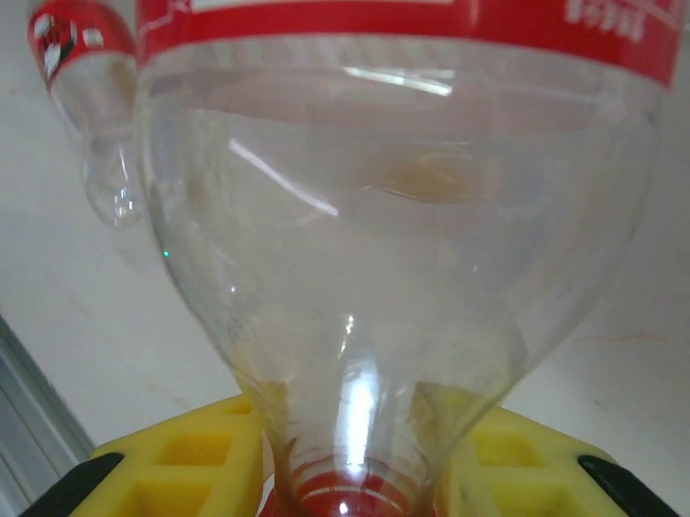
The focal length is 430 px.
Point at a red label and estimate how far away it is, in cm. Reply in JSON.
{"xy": [68, 29], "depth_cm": 27.7}
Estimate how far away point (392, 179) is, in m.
0.250
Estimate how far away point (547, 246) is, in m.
0.223
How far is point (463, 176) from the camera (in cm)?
24.2
